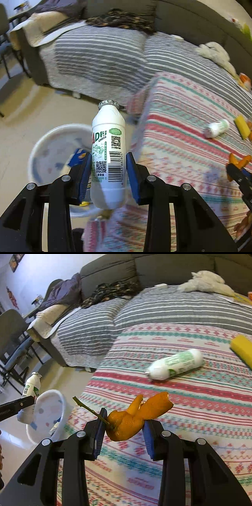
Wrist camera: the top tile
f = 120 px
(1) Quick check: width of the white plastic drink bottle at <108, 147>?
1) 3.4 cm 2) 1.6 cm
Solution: 1)
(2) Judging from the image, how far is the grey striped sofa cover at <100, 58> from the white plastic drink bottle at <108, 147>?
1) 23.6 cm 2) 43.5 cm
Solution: 2)
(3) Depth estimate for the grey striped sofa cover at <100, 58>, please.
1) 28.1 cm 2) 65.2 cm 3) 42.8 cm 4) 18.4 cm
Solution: 3)
